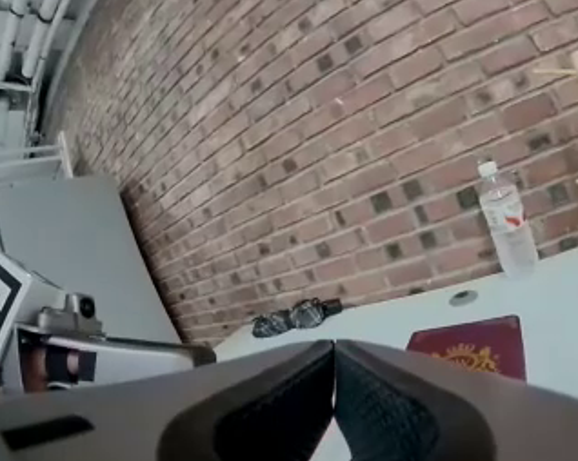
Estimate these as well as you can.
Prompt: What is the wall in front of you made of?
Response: The wall is made of bricks.

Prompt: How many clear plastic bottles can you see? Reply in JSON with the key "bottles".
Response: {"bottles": 1}

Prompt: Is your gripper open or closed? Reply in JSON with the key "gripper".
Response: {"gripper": "closed"}

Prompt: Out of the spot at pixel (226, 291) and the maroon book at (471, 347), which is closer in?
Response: The maroon book at (471, 347).

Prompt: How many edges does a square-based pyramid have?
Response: Eight edges

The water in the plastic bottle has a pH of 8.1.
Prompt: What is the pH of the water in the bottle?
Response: The water in the bottle has a pH of 8.1.

